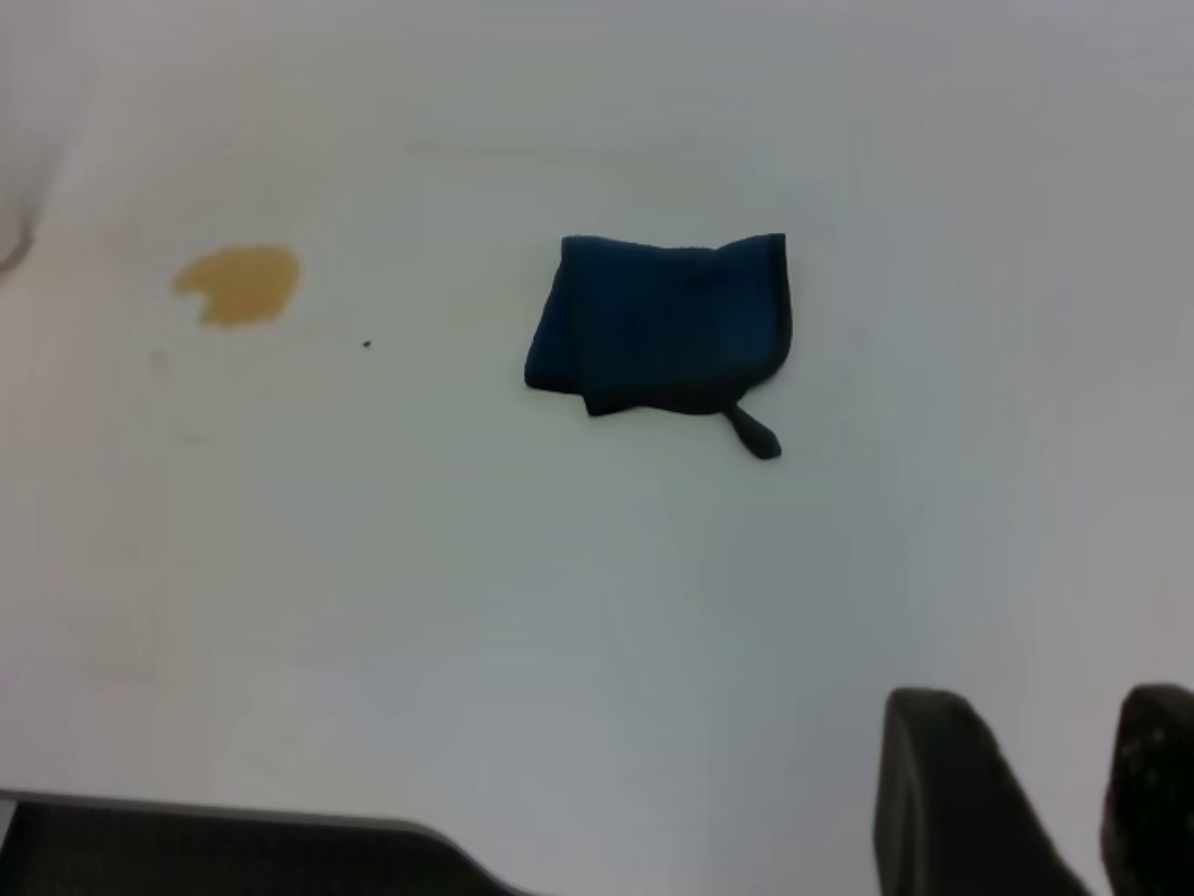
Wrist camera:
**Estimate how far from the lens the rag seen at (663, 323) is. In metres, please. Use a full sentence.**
The rag seen at (663, 323) has a depth from the camera of 0.579 metres.

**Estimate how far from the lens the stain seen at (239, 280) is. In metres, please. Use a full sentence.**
The stain seen at (239, 280) has a depth from the camera of 0.640 metres.

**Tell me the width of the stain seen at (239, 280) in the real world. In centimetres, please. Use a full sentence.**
A gripper closing on the stain seen at (239, 280) needs an opening of about 7.0 centimetres.

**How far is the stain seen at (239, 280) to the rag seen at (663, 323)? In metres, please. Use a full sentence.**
Measured point to point, the stain seen at (239, 280) and the rag seen at (663, 323) are 0.243 metres apart.

